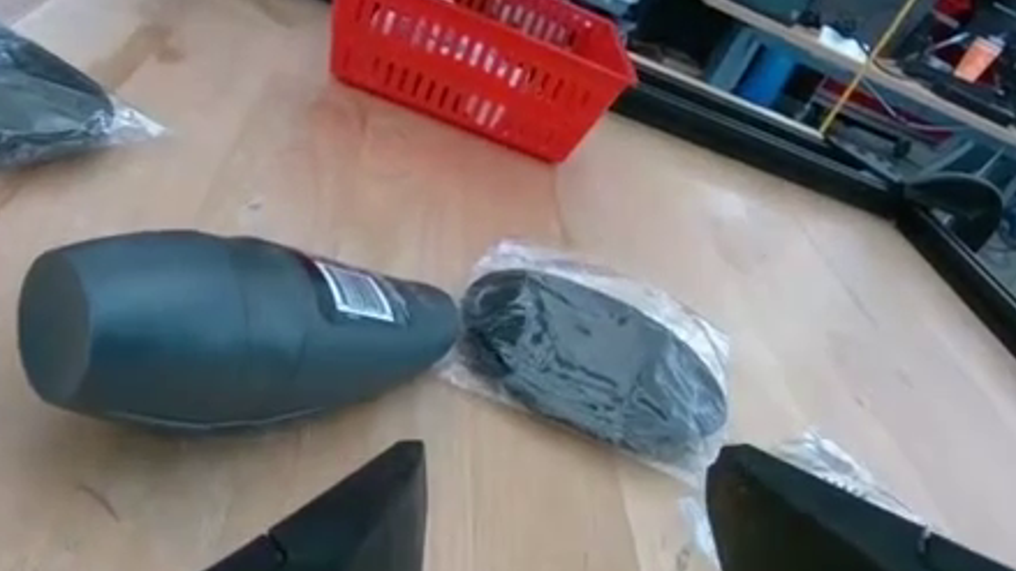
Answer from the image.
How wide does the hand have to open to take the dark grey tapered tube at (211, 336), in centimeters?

about 4.5 cm

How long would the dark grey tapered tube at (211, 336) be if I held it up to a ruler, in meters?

about 0.108 m

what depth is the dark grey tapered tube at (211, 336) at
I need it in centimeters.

about 15.9 cm

